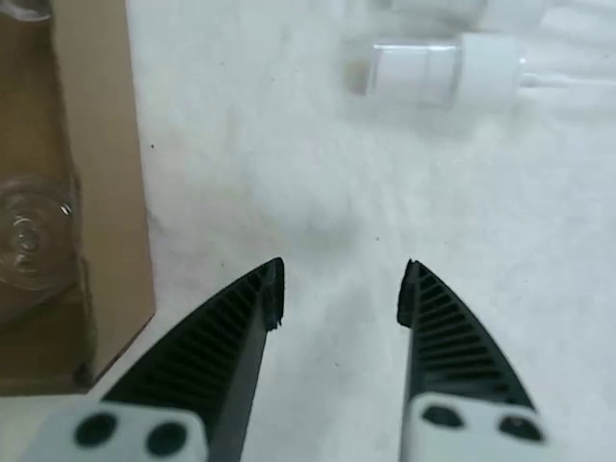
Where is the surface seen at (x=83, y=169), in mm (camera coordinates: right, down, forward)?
(-51, -13, 94)

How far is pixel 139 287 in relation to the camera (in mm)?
128

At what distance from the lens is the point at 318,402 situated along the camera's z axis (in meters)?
0.154

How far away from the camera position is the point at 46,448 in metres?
0.066

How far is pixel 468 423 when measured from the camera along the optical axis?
7.3cm

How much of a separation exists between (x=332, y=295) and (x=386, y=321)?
0.83 inches

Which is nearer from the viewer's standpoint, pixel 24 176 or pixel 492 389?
pixel 492 389

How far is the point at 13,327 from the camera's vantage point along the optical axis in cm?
12.4

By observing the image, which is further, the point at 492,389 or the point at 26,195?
the point at 26,195

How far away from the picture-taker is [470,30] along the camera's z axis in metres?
0.131

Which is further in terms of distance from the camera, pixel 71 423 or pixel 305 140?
pixel 305 140

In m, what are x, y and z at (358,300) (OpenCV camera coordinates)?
(0.014, 0.024, 0.149)

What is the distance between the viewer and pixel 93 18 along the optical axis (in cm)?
10.5

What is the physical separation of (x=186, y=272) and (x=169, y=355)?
5.7 cm

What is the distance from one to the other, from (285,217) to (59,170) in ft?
0.236

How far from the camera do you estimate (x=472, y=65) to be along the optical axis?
0.118 m

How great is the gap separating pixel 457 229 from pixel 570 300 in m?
0.047
